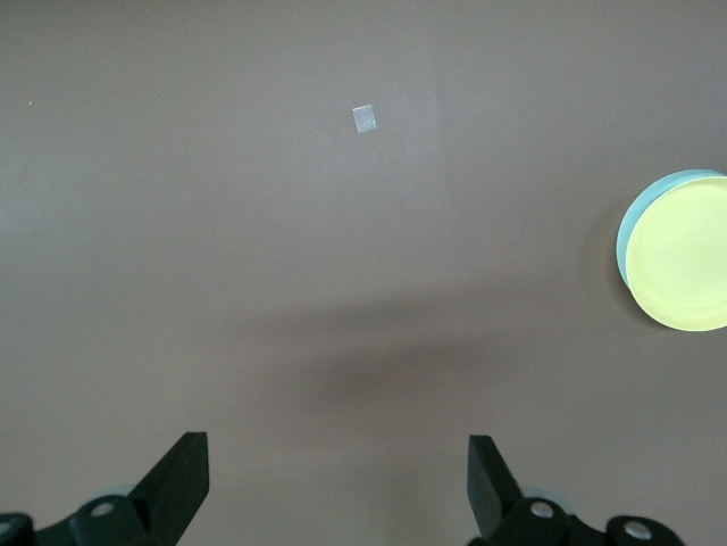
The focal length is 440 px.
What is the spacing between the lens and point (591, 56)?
19.95 inches

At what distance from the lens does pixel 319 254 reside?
0.56 metres

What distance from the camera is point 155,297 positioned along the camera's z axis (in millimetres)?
574

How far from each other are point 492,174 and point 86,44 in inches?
20.15

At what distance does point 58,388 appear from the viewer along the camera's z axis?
0.60m

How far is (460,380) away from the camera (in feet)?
1.89

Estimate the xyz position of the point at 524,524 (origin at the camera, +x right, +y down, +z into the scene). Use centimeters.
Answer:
(3.6, 5.6, 9.9)

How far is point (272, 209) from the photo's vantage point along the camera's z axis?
550 millimetres

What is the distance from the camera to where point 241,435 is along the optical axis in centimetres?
60.0

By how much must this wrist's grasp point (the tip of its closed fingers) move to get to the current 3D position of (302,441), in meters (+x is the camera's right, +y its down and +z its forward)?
(-0.077, 0.161, 0.433)

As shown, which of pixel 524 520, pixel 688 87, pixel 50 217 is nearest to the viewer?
pixel 524 520

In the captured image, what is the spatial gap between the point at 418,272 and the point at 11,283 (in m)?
0.54

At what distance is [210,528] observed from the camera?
24.65 inches

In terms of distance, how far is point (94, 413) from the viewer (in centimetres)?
60.3

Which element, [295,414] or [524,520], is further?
[295,414]

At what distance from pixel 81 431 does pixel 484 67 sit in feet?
2.34

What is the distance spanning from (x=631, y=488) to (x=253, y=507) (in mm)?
520

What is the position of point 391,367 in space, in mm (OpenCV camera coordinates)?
(32, 118, 576)

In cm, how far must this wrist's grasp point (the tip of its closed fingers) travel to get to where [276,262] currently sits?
41.8

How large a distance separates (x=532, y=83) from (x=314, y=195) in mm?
291

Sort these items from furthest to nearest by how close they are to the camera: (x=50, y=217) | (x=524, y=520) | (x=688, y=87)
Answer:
(x=50, y=217), (x=688, y=87), (x=524, y=520)

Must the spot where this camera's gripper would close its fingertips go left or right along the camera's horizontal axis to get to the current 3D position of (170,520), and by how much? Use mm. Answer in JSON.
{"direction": "left", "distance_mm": 45}

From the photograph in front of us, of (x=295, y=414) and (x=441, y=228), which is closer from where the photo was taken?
(x=441, y=228)

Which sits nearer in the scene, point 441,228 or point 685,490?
point 441,228

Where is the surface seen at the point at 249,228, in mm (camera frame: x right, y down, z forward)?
(-148, -63, 555)

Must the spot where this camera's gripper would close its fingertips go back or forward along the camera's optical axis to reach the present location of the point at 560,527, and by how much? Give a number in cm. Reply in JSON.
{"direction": "back", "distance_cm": 6.6}

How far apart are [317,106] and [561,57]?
11.49 inches
